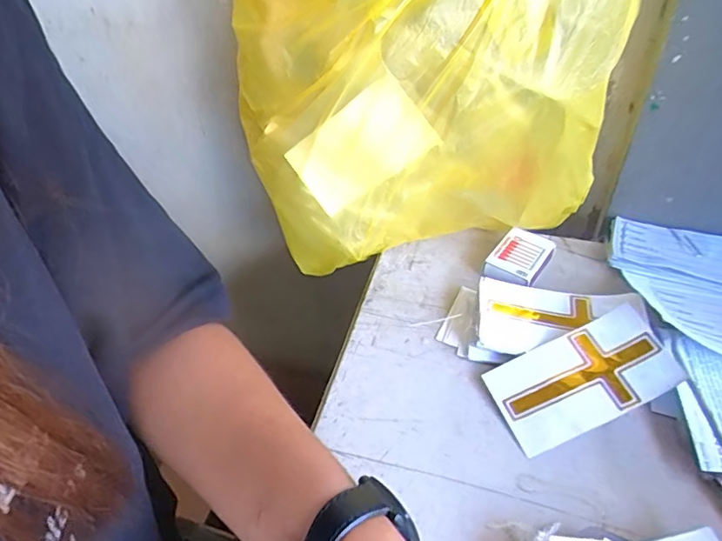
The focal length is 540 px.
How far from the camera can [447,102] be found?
36.0 cm

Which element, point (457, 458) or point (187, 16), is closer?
point (457, 458)

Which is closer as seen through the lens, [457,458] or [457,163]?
[457,458]

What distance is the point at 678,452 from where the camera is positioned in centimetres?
30.8

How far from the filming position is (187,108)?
0.613 m

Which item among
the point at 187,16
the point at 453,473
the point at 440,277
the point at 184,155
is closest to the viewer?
the point at 453,473

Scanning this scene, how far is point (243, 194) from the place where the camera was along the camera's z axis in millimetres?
672

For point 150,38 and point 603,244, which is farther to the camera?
point 150,38

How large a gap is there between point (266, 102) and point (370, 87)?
8.5cm

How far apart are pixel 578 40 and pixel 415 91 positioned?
4.30 inches

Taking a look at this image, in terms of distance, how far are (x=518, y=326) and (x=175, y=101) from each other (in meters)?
0.465

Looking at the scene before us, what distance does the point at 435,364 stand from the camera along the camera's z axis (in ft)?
1.172

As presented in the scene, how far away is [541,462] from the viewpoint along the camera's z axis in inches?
11.98

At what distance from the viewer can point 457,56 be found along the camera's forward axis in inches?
13.47

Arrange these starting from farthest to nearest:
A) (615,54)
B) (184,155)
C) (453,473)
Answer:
(184,155), (615,54), (453,473)

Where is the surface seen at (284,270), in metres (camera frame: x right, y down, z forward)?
(-0.104, 0.001, 0.728)

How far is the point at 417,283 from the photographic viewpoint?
0.419m

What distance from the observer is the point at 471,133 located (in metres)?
0.367

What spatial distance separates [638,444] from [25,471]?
30.8cm

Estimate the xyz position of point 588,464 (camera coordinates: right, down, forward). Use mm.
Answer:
(129, 110, 306)

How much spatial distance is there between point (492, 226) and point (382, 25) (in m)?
0.193

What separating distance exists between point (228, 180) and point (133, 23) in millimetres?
194

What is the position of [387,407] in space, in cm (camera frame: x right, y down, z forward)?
(1.6, 8.5, 33.2)
